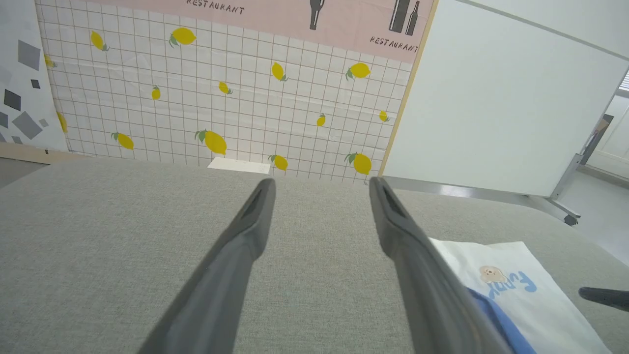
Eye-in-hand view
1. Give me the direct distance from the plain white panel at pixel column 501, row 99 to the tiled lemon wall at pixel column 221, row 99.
125.0 centimetres
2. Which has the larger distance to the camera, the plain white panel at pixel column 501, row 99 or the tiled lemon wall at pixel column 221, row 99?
the plain white panel
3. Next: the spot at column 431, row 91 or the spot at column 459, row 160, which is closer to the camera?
the spot at column 431, row 91
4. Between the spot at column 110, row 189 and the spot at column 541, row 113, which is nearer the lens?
the spot at column 110, row 189
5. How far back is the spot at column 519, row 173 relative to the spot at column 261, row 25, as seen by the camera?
52.1 centimetres
